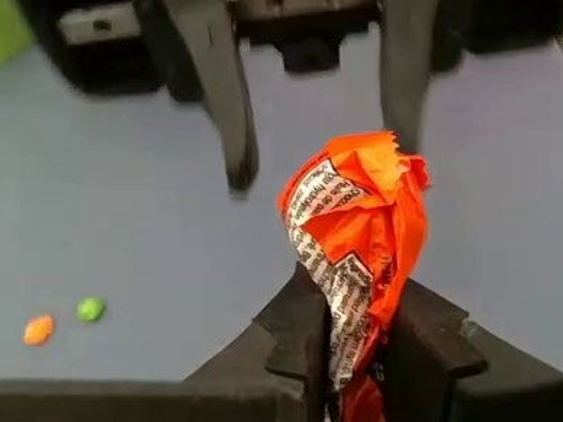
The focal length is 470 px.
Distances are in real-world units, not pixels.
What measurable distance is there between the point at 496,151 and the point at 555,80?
0.102 m

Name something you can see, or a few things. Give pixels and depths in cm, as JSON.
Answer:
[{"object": "crumpled red-orange candy", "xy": [353, 269], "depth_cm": 8.5}]

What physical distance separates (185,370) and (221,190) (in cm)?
13.1

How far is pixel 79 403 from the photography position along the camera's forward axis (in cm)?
3.5

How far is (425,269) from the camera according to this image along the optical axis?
0.278 m

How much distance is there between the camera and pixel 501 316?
0.833 ft

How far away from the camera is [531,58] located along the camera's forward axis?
392 millimetres

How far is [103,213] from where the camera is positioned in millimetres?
339

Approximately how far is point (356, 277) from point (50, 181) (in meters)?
0.342

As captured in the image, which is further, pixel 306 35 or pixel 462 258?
pixel 462 258

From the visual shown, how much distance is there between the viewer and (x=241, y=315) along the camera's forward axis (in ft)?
0.900

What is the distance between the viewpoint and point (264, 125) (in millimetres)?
378

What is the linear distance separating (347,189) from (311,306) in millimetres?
23

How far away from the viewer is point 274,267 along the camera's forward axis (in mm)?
292

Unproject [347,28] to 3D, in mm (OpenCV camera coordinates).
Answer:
(24, -65, 166)

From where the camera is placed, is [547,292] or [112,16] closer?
[112,16]

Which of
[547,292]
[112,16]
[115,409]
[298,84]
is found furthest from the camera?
[298,84]

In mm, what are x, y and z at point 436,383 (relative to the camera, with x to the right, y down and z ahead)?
(20, 23, 61)
